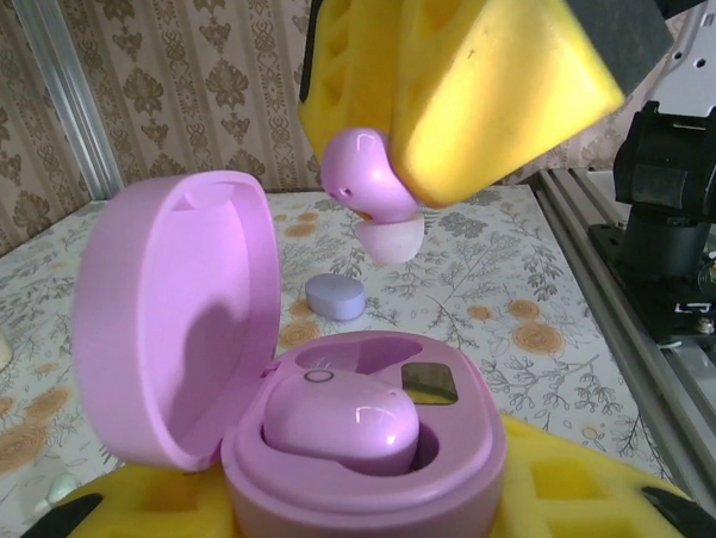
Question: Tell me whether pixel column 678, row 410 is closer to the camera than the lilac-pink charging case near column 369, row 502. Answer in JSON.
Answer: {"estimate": false}

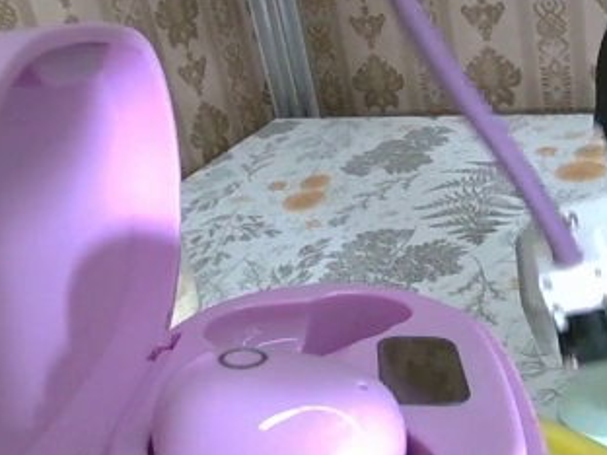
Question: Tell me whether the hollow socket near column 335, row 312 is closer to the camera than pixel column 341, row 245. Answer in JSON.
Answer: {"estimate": true}

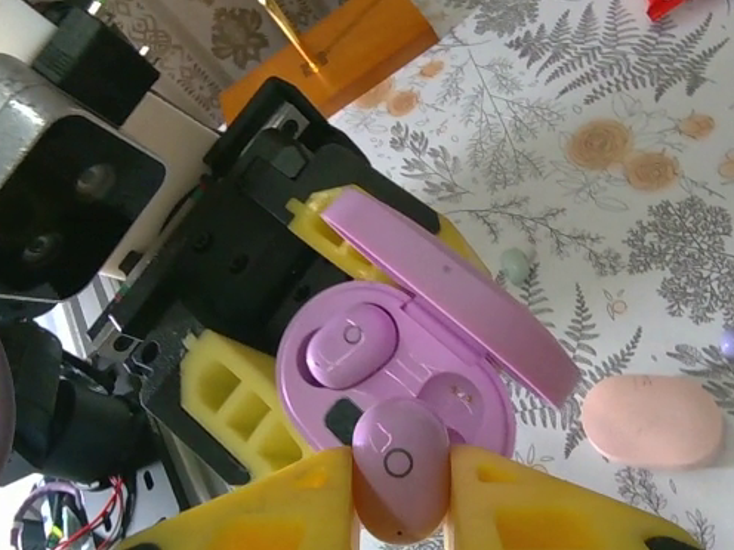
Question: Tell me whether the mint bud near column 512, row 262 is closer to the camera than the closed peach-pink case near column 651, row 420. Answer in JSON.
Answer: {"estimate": false}

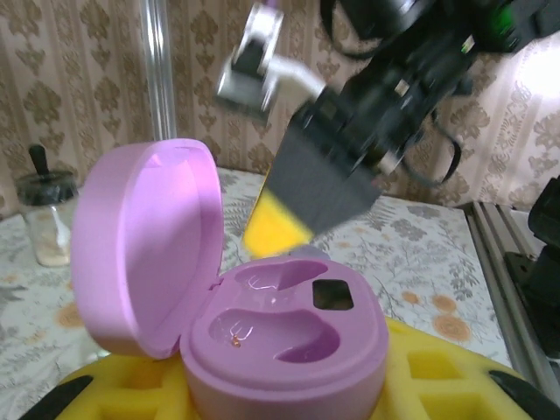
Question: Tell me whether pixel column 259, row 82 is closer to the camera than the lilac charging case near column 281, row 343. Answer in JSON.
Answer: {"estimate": false}

